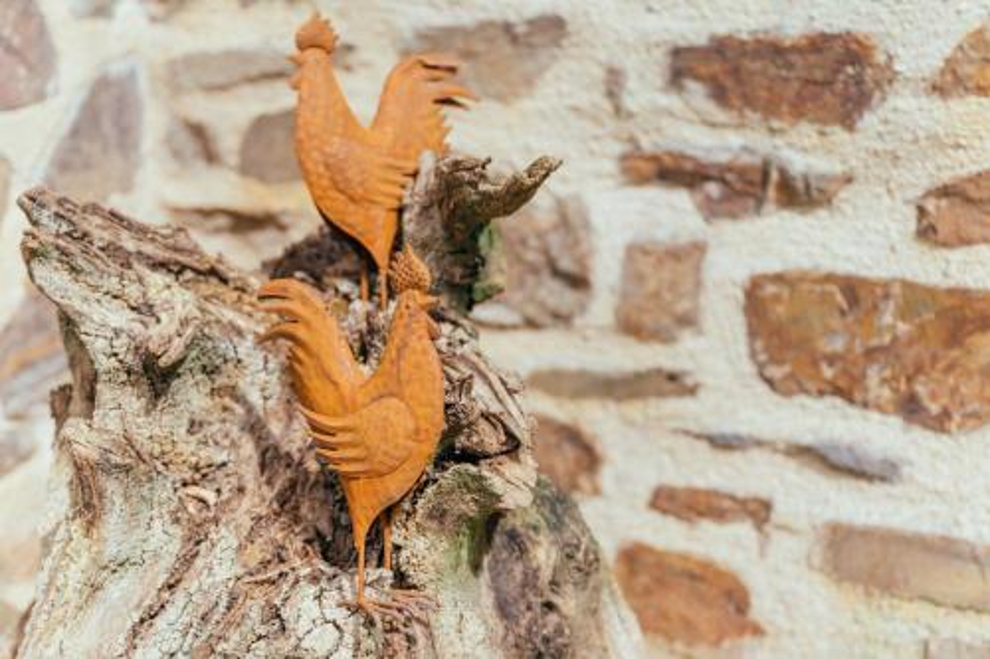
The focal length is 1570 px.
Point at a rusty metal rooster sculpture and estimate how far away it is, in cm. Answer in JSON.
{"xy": [367, 406], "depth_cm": 88.2}
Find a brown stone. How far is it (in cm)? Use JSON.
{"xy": [735, 183], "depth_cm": 121.0}
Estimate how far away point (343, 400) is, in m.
0.886
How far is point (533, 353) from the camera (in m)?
1.305
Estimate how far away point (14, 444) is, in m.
1.291
